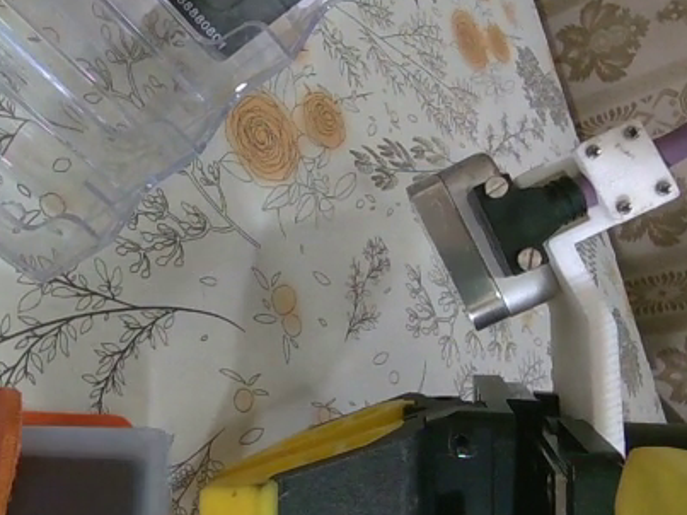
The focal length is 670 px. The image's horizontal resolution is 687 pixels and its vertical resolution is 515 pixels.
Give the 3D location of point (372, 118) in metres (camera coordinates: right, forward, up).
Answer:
(0.013, 0.321, 0.067)

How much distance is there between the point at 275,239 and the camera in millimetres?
253

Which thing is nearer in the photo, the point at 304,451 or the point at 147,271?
the point at 304,451

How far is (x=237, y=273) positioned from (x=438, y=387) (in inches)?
4.96

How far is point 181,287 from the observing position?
214mm

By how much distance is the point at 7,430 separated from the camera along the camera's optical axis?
9.5 centimetres

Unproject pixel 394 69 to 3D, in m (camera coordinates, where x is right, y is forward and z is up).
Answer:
(0.026, 0.347, 0.098)

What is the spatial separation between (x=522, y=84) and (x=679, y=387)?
0.29m

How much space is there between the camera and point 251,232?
0.800 feet

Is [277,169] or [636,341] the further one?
[636,341]

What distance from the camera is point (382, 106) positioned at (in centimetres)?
33.0

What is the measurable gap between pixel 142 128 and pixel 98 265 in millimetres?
52

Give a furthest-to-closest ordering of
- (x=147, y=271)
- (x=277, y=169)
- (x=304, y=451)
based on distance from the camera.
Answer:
(x=277, y=169) > (x=147, y=271) > (x=304, y=451)

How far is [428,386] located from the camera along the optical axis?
308mm

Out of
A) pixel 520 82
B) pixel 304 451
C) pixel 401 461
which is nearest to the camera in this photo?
pixel 401 461

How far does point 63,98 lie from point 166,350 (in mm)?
84

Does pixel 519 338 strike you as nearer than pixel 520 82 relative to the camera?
Yes

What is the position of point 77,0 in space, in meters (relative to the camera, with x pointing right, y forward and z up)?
(-0.087, 0.207, 0.084)

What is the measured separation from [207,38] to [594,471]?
138mm

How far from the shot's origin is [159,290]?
20.8cm

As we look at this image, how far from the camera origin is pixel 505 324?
0.38 m

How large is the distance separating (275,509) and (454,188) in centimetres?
8.7

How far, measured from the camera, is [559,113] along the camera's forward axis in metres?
0.52
